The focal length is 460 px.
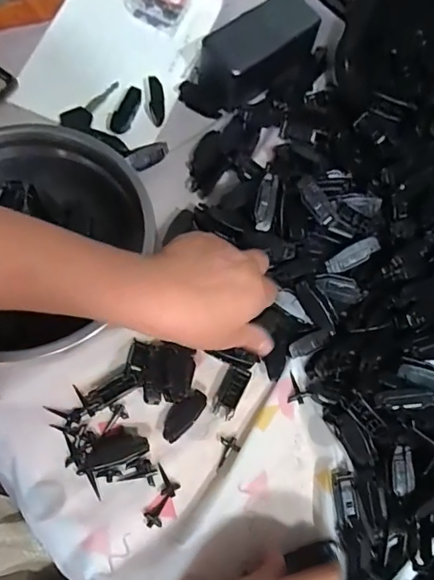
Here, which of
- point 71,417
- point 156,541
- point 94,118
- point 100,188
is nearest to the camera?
point 156,541

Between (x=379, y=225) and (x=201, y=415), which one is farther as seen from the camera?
(x=379, y=225)

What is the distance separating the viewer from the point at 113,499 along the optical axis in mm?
345

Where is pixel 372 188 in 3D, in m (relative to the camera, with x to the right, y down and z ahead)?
(0.145, -0.082, 0.454)

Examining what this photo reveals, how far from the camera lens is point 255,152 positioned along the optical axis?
508 millimetres

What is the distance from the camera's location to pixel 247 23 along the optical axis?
53.2 centimetres

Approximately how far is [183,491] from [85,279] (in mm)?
193

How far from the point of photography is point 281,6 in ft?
1.790

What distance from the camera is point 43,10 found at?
0.561 m

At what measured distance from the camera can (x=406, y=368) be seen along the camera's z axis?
376 millimetres

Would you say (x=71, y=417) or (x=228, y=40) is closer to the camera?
(x=71, y=417)

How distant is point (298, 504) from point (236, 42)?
0.450 metres

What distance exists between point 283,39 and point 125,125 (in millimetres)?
179

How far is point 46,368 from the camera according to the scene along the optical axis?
0.385m

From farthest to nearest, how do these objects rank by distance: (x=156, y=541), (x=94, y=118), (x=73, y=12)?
1. (x=73, y=12)
2. (x=94, y=118)
3. (x=156, y=541)

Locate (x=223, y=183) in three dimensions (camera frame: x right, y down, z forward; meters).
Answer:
(0.008, -0.095, 0.506)

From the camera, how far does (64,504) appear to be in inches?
13.45

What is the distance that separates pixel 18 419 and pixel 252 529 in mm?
212

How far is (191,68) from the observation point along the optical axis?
1.796ft

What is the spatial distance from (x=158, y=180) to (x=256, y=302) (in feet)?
0.693

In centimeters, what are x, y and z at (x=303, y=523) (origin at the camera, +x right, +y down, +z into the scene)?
(7.4, 20.2, 35.4)

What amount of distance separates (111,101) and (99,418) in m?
0.319
